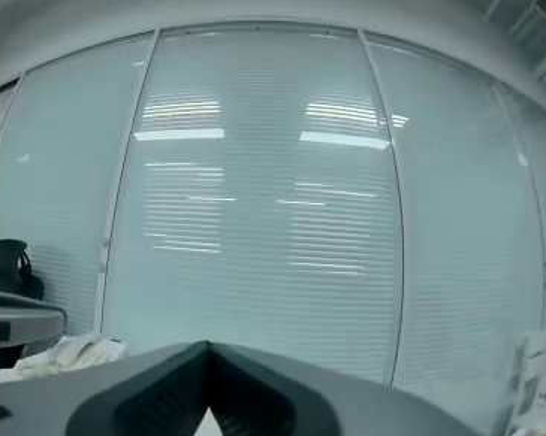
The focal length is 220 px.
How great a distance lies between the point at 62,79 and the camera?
867 mm

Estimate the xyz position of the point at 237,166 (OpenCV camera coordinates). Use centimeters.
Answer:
(-12.9, -19.3, 82.2)

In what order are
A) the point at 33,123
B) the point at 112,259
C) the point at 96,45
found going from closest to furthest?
the point at 112,259 < the point at 33,123 < the point at 96,45

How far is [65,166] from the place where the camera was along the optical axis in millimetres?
748

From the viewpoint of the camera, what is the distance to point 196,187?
30.93 inches

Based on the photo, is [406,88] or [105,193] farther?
[406,88]

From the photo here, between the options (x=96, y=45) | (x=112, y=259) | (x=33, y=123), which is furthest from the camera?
(x=96, y=45)

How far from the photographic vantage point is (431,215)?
865 mm

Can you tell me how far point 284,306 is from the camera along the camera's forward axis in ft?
2.351

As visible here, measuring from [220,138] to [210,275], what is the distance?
0.527 m

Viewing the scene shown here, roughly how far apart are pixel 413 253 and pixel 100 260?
1.176 metres

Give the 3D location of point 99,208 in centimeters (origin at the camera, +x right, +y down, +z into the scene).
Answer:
(-67.8, -5.0, 72.7)

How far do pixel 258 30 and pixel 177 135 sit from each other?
78.4cm

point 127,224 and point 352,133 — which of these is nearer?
point 127,224

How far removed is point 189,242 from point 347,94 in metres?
0.931

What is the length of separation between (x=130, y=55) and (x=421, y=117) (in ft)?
4.949

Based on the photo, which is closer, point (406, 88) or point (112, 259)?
point (112, 259)

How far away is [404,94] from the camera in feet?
3.350

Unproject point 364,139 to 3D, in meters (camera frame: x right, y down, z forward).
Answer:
(0.380, -0.321, 0.914)

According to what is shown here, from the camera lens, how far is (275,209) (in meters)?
0.796

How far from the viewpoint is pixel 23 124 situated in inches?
30.34

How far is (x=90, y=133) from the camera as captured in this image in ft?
2.626

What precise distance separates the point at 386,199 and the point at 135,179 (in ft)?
3.186
